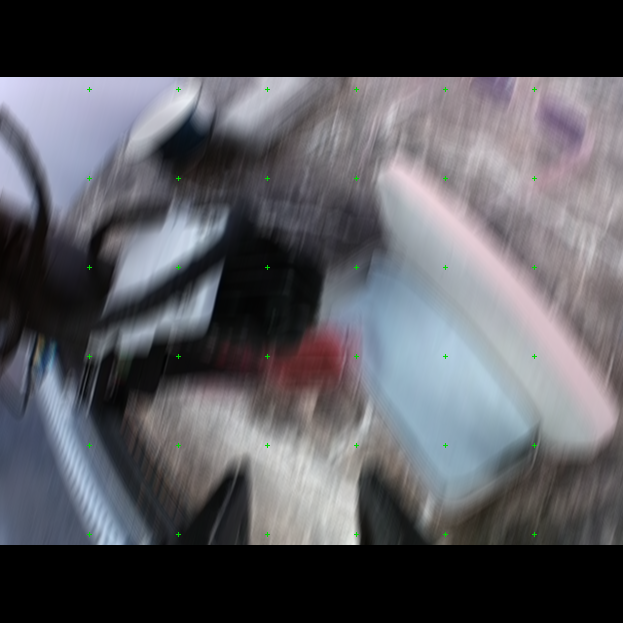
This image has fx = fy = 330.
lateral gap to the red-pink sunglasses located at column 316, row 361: 0.3 in right.
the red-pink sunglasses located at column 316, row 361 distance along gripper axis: 4.6 in.
